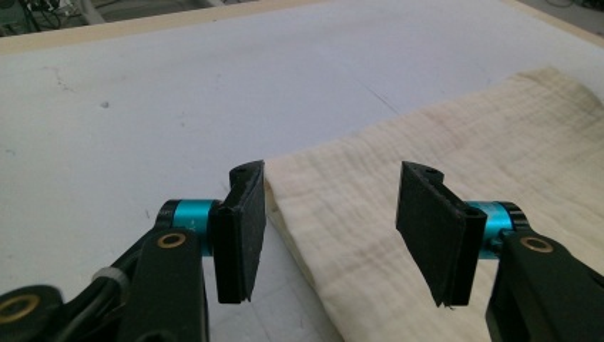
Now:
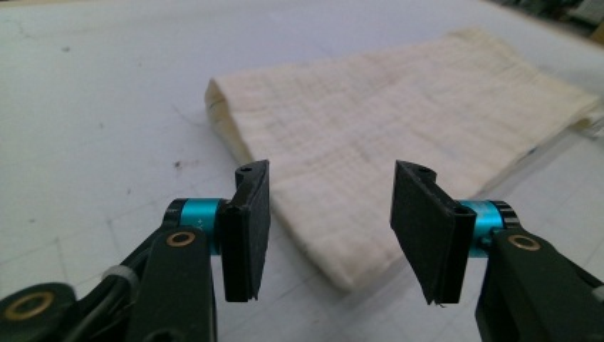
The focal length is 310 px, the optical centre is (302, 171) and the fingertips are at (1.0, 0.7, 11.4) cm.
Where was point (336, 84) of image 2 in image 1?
[393, 152]
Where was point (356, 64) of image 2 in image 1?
[417, 125]
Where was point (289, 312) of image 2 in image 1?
out of view
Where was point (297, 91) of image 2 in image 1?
[346, 167]
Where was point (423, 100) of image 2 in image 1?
[497, 170]
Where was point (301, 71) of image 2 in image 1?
[351, 142]
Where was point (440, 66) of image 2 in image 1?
[514, 121]
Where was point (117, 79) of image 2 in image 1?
[159, 145]
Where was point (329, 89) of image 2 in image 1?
[385, 158]
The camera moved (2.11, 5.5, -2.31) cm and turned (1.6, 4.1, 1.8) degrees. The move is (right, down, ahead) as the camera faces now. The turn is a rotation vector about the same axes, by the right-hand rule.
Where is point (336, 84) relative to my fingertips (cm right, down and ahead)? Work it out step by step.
In image 1: (393, 152)
Lens distortion: small
Corrected for the turn = (393, 152) rotated by (-1.6, -4.1, -1.8) degrees = (369, 158)
Disparity in y = 158 − 84 = 74 px
Pixels from centre = 158 − 171 = -13 px
Depth = (focal length × move down − pixels from centre × move ahead) / disparity = (310 × 5.5 − (-13) × (-2.31)) / 74 = (1705 − 30.03) / 74 = 1674.97 / 74 = 22.6 cm
Right of the camera = (x − centre x) × depth / focal length = (336 − 302) × 22.6 / 310 = 2.5 cm
Down from the camera = (y − centre y) × depth / focal length = (84 − 171) × 22.6 / 310 = -6.3 cm
From the fingertips = (right, down, depth) − fingertips = (2.5, -6.3, 22.6) − (1.0, 0.7, 11.4) = (1.5, -7.0, 11.2) cm
Would closing now pinch that exact spot? no
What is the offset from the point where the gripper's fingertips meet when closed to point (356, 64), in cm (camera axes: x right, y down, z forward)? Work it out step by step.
In image 1: (417, 125)
Lens distortion: small
Corrected for the turn = (417, 125) rotated by (-1.6, -4.1, -1.8) degrees = (391, 132)
Disparity in y = 132 − 64 = 68 px
Pixels from centre = 132 − 171 = -39 px
Depth = (focal length × move down − pixels from centre × move ahead) / disparity = (310 × 5.5 − (-39) × (-2.31)) / 68 = (1705 − 90.09) / 68 = 1614.91 / 68 = 23.7 cm
Right of the camera = (x − centre x) × depth / focal length = (356 − 302) × 23.7 / 310 = 4.1 cm
Down from the camera = (y − centre y) × depth / focal length = (64 − 171) × 23.7 / 310 = -8.2 cm
From the fingertips = (right, down, depth) − fingertips = (4.1, -8.2, 23.7) − (1.0, 0.7, 11.4) = (3.1, -8.9, 12.3) cm
Would closing now pinch that exact spot? no
